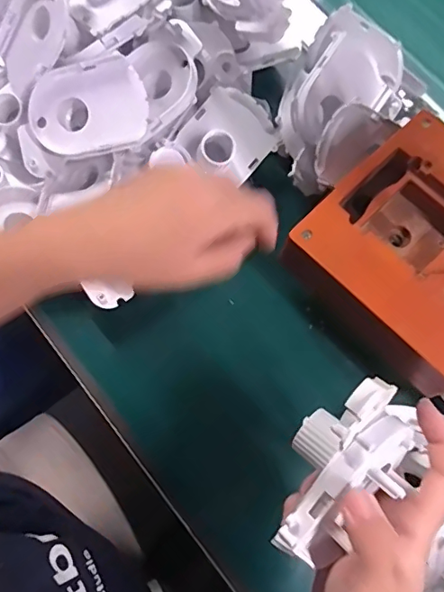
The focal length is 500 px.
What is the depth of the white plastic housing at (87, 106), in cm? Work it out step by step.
Edge pixels: (27, 105), (148, 105)
Actual size ~ 9.3 cm
Size in the image = 148 - 27 = 121 px
Distance from the camera = focal length * actual size / size in the image = 500 * 9.3 / 121 = 38.4 cm
